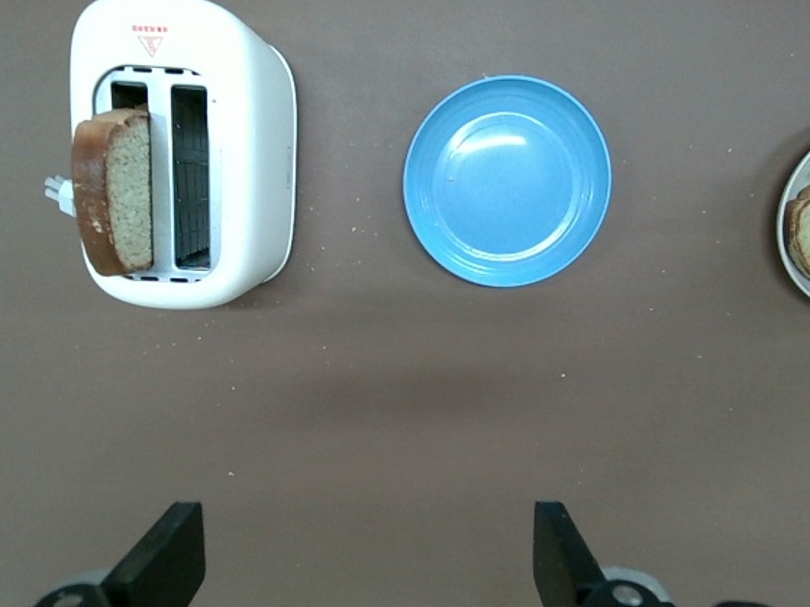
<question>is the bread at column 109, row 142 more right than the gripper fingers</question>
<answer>no</answer>
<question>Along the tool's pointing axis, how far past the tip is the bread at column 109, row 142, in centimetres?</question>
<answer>18.0 cm</answer>
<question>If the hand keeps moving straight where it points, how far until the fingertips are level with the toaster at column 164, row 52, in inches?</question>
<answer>9.1 in</answer>
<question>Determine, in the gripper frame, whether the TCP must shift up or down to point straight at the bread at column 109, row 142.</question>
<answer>up</answer>
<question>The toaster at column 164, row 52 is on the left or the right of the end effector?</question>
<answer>left</answer>
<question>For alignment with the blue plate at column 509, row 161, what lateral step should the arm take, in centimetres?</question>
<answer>right by 11.0 cm</answer>
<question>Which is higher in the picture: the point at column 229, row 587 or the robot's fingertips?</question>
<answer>the robot's fingertips</answer>
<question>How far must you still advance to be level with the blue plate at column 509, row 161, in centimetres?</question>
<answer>39.6 cm</answer>
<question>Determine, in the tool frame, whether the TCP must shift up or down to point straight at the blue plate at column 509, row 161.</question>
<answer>up</answer>
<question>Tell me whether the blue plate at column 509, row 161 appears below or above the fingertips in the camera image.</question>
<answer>above</answer>
